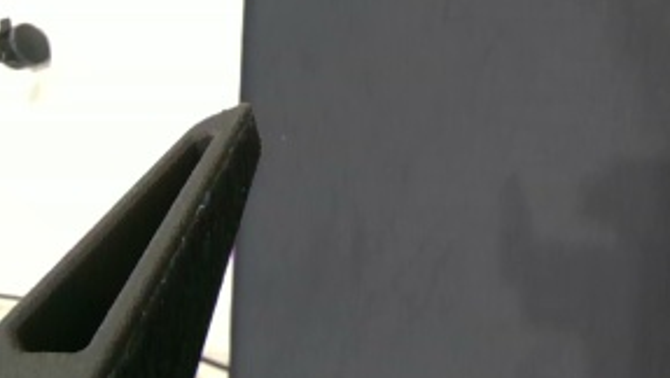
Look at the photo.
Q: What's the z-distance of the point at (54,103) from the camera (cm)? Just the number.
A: 144.7
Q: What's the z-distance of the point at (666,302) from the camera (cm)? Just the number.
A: 38.8
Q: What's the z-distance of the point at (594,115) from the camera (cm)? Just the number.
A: 39.6
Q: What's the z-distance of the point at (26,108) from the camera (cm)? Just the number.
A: 147.4
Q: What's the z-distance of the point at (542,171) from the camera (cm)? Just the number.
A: 40.9
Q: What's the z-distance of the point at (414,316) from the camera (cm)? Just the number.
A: 44.5
